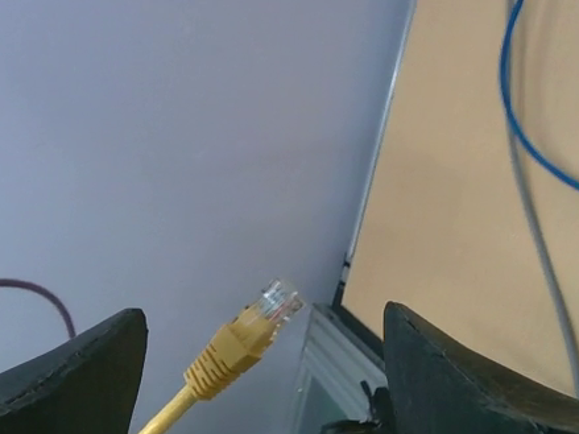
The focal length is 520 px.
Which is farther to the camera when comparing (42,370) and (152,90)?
(152,90)

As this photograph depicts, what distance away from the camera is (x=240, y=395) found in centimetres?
78.2

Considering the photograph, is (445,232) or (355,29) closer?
(445,232)

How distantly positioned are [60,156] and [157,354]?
29.4 cm

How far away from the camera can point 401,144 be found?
2.077 feet

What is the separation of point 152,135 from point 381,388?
397 mm

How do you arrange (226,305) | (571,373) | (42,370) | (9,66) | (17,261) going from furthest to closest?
1. (226,305)
2. (17,261)
3. (9,66)
4. (571,373)
5. (42,370)

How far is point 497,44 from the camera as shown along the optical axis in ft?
1.68

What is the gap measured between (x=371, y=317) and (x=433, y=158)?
0.692ft

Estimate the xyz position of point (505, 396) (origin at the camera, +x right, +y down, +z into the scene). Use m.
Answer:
(0.034, 0.028, 0.080)

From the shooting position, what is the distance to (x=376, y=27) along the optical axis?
67.2 centimetres

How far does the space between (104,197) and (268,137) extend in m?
0.21

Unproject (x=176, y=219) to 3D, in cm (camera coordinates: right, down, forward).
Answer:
(-14.2, 0.4, 65.1)

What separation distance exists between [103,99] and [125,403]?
51.2cm

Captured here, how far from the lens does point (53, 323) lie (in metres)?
0.63

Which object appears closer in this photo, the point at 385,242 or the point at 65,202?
the point at 65,202

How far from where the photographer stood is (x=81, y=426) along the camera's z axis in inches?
3.81

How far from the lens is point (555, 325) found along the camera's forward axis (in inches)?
16.55

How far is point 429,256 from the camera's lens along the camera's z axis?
0.57m

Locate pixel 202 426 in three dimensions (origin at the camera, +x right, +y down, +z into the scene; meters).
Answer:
(-0.133, 0.319, 0.773)

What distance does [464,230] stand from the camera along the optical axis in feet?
1.72

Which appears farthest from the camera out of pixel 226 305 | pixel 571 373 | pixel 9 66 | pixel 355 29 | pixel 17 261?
pixel 226 305

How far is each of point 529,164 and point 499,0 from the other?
0.17 m
